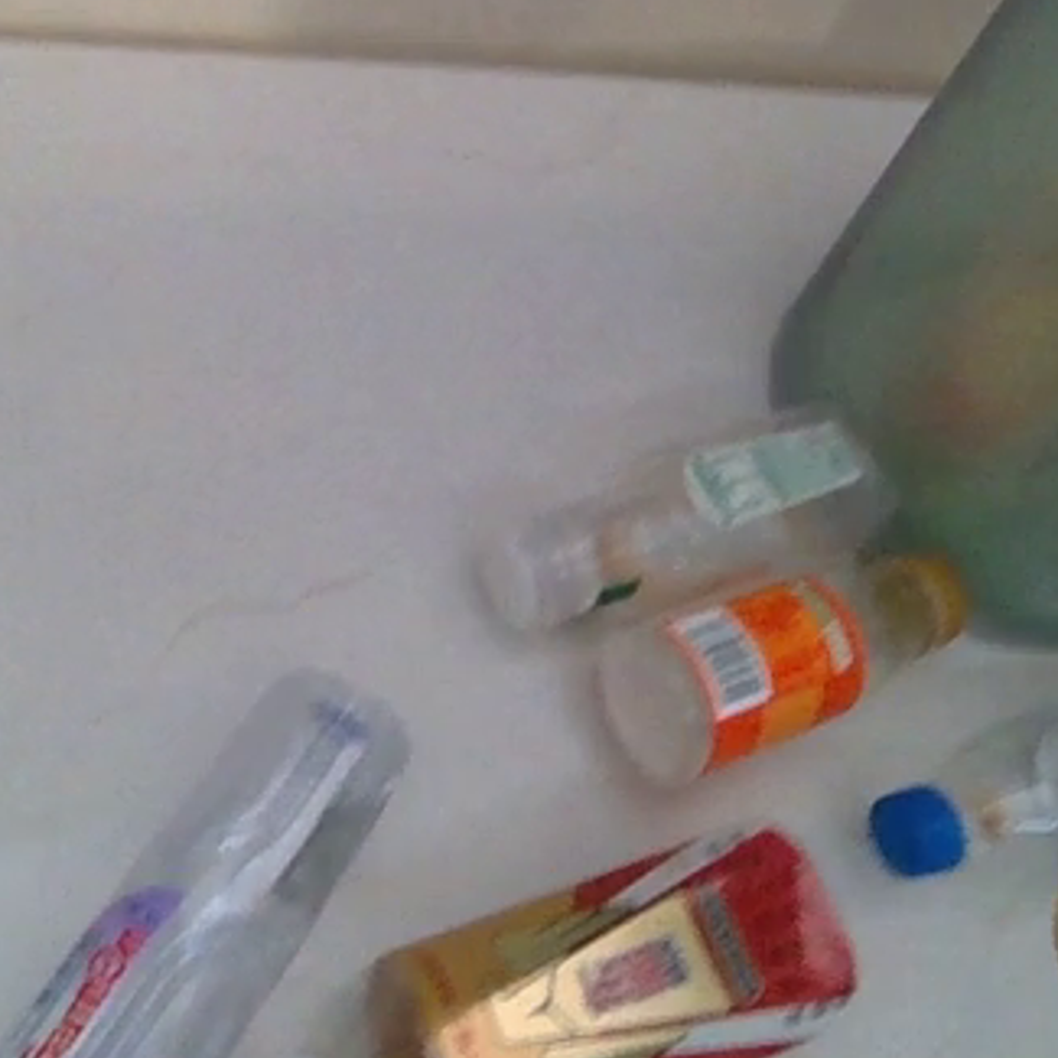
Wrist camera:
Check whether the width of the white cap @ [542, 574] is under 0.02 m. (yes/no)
No.
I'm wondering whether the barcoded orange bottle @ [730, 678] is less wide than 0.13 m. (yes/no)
Yes.
